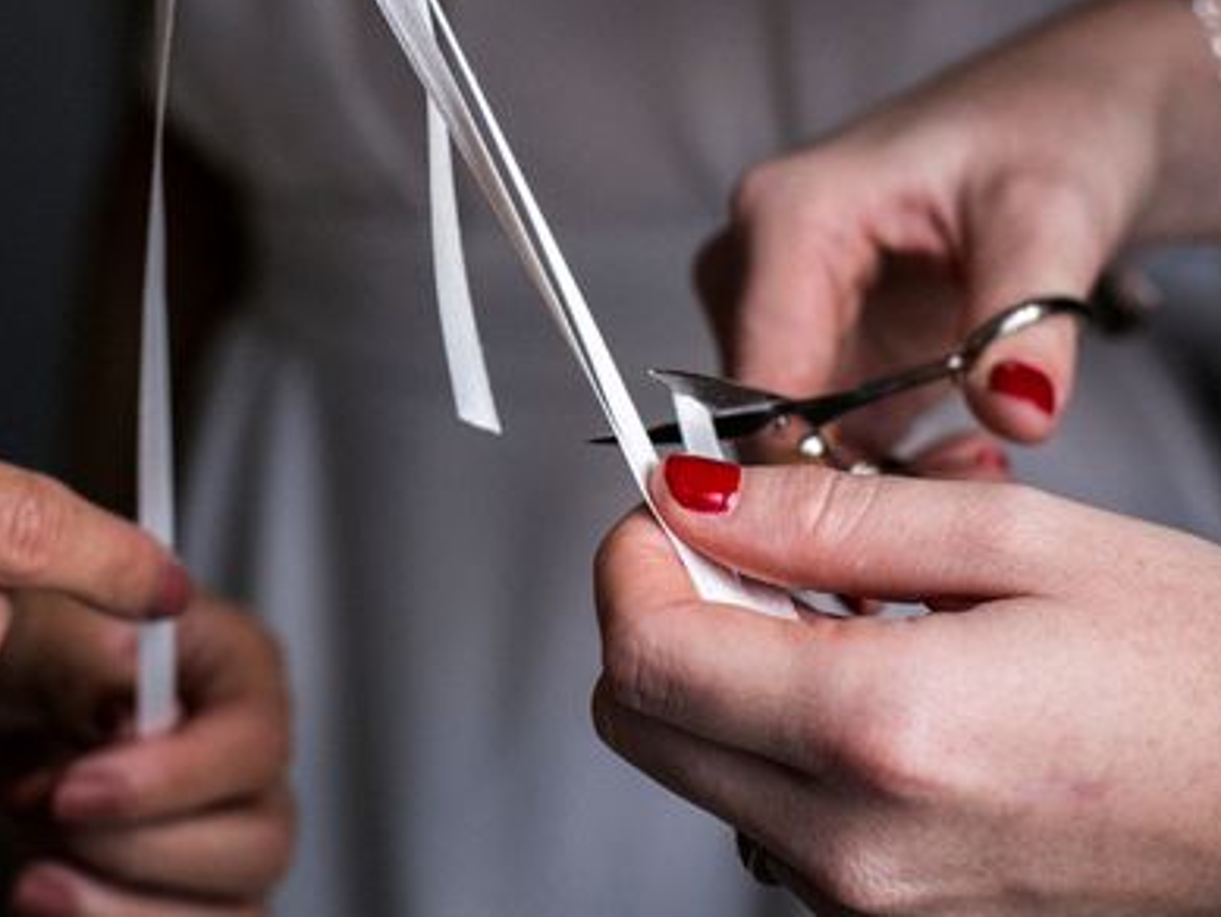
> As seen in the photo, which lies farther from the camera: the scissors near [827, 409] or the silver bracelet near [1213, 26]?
the silver bracelet
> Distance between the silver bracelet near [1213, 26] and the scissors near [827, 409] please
approximately 15.0cm
